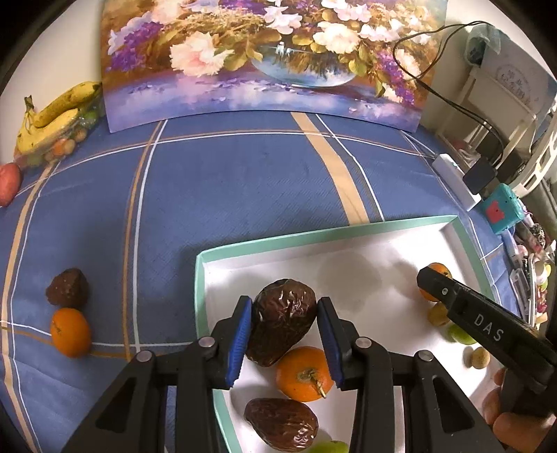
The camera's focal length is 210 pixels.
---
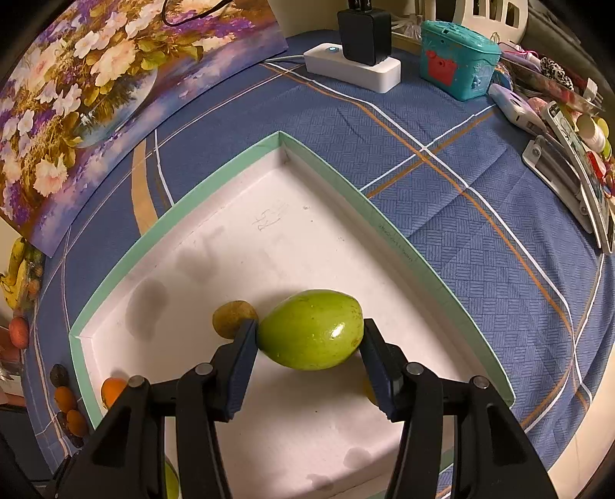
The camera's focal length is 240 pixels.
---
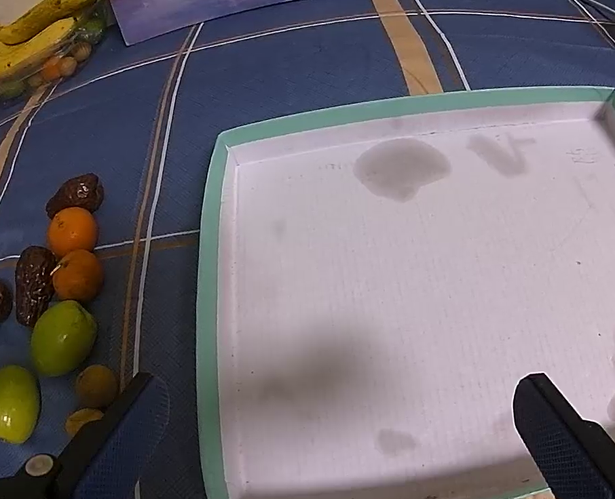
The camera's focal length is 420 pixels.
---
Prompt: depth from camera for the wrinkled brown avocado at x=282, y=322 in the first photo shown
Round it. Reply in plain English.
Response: The depth at the wrinkled brown avocado at x=282, y=322 in the first photo shown is 4 in.

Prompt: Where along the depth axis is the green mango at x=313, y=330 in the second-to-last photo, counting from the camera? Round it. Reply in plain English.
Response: The distance from the camera to the green mango at x=313, y=330 in the second-to-last photo is 4 in.

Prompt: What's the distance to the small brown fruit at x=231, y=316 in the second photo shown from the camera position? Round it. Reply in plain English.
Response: The distance between the lens and the small brown fruit at x=231, y=316 in the second photo shown is 5 in.

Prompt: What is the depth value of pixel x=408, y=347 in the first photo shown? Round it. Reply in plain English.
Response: Seen from the camera, pixel x=408, y=347 in the first photo shown lies at a depth of 6 in.

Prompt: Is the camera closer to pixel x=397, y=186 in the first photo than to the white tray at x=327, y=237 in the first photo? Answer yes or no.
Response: No.

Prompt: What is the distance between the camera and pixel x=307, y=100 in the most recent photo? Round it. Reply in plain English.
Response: The z-distance from the camera to pixel x=307, y=100 in the most recent photo is 12 in.

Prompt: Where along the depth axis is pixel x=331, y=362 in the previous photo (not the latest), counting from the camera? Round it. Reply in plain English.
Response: Seen from the camera, pixel x=331, y=362 in the previous photo (not the latest) lies at a depth of 4 in.

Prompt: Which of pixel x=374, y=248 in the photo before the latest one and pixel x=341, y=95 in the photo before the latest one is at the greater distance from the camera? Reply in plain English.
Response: Checking pixel x=374, y=248 in the photo before the latest one against pixel x=341, y=95 in the photo before the latest one, the farther from the camera turns out to be pixel x=341, y=95 in the photo before the latest one.

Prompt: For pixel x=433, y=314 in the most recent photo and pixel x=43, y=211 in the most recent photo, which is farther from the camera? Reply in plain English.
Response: Comparing how far pixel x=433, y=314 in the most recent photo and pixel x=43, y=211 in the most recent photo are from the camera, the farther is pixel x=43, y=211 in the most recent photo.

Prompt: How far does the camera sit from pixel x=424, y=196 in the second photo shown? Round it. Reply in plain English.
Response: The range from the camera to pixel x=424, y=196 in the second photo shown is 6 in.

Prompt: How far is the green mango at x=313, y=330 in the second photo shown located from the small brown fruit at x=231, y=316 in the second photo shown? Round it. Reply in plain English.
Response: Between the green mango at x=313, y=330 in the second photo shown and the small brown fruit at x=231, y=316 in the second photo shown, the distance is 2 in.

